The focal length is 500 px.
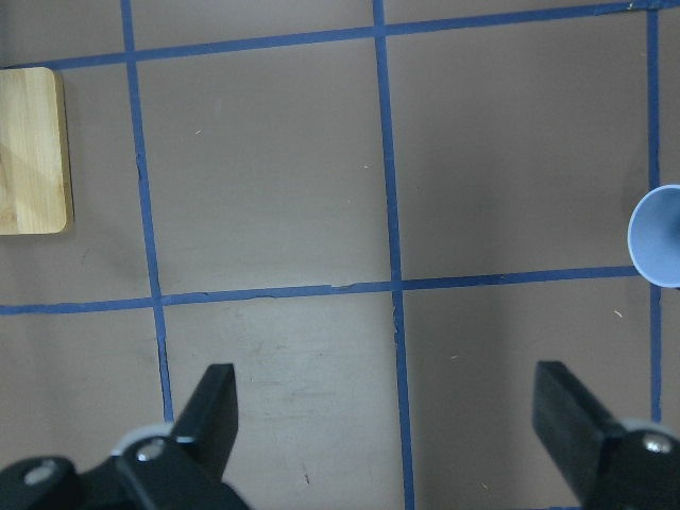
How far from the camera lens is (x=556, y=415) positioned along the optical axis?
0.13m

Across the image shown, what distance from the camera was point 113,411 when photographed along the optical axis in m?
0.51

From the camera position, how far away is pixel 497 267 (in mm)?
466

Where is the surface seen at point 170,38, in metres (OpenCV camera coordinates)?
(-0.167, -0.201, 0.465)

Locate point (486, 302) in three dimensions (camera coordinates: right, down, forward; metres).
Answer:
(0.130, 0.047, 0.470)

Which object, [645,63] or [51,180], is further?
[51,180]

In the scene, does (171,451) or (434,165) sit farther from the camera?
(434,165)

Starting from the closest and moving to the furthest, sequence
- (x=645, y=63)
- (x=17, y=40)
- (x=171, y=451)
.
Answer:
1. (x=171, y=451)
2. (x=645, y=63)
3. (x=17, y=40)

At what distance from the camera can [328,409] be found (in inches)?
19.34

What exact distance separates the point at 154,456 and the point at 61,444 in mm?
517

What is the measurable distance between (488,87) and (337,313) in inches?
9.93

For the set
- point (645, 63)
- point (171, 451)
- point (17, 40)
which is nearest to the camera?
point (171, 451)

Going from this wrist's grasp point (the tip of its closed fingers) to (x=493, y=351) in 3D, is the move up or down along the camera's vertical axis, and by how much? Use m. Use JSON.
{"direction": "down", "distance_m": 0.055}

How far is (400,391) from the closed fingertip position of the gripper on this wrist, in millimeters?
341

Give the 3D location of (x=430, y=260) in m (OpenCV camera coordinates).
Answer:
(0.078, 0.007, 0.470)

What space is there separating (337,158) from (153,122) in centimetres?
18.0

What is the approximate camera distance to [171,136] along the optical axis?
474 millimetres

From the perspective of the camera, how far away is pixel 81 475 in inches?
3.98

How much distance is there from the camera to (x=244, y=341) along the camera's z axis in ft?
1.61

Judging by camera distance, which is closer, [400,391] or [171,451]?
[171,451]

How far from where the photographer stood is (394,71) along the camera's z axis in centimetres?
45.5

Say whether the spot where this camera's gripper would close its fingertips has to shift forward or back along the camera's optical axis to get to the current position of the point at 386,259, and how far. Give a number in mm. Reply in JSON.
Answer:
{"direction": "forward", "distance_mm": 314}

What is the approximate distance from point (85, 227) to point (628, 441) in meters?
0.50

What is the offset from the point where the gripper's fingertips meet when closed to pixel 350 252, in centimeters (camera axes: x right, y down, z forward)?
(-1.0, -3.9, 31.5)

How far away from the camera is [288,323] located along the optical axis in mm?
485

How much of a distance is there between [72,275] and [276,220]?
21.4cm

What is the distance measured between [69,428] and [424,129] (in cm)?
46.7
